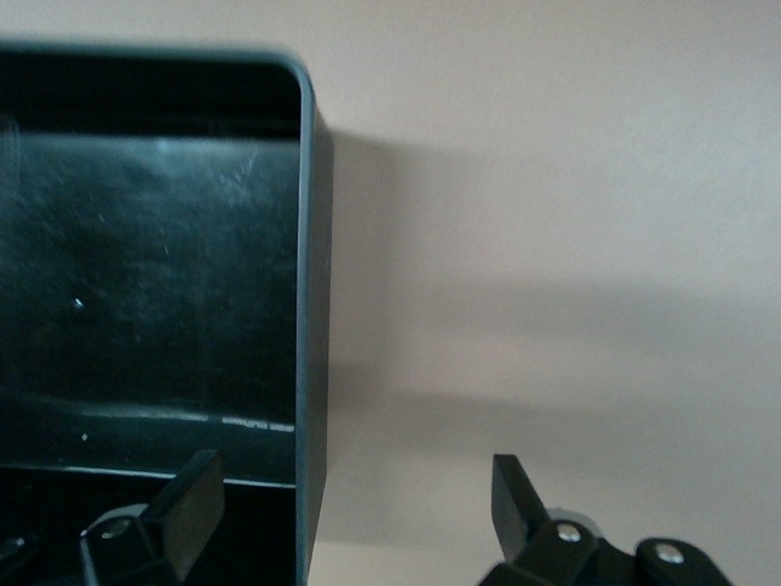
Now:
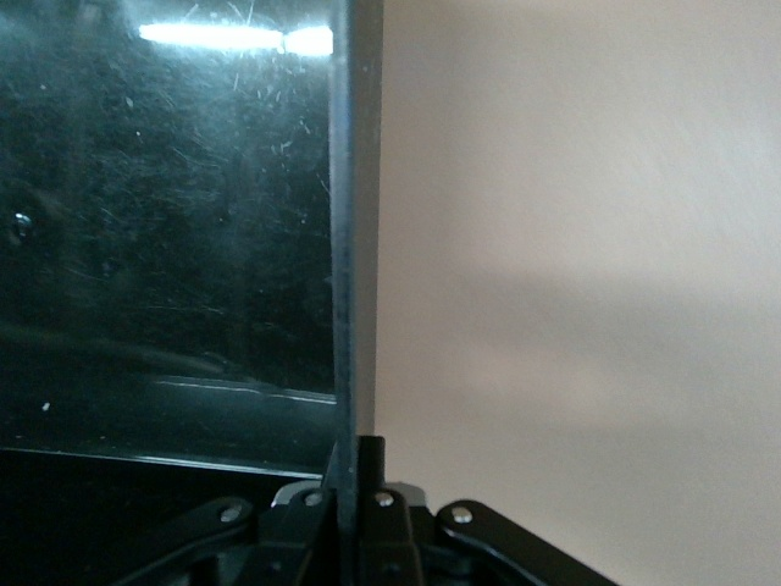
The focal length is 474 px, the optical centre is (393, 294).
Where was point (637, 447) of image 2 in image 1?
[516, 427]
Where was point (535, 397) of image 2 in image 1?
[432, 392]
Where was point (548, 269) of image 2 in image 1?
[432, 294]
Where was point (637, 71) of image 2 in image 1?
[481, 147]
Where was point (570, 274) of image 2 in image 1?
[448, 297]
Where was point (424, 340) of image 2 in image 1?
[343, 353]
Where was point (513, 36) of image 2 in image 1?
[388, 127]
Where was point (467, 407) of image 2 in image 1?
[382, 403]
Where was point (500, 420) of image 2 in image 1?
[408, 412]
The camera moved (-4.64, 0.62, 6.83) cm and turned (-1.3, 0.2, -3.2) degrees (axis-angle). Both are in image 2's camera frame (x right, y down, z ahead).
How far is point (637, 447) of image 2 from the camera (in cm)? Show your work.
Match in image 1: (516, 427)
Lens distortion: small
Without the rotation = (516, 427) rotated by (1.3, -0.2, 3.2) degrees = (506, 422)
Disparity in x = 506 − 637 = -131 px
Pixels from centre = 506 − 393 = 113 px
Depth = (focal length × move right − pixels from centre × move ahead) ÷ disparity = (474 × (-4.64) − 113 × 6.83) ÷ (-131) = (-2199.36 − 771.79) ÷ (-131) = -2971.15 ÷ (-131) = 22.7 cm
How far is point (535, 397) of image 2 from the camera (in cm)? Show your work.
Match in image 1: (432, 392)
Lens distortion: small
Without the rotation = (432, 392) rotated by (1.3, -0.2, 3.2) degrees = (425, 383)
Disparity in x = 425 − 535 = -110 px
Pixels from centre = 425 − 393 = 32 px
Depth = (focal length × move right − pixels from centre × move ahead) ÷ disparity = (474 × (-4.64) − 32 × 6.83) ÷ (-110) = (-2199.36 − 218.56) ÷ (-110) = -2417.92 ÷ (-110) = 22.0 cm
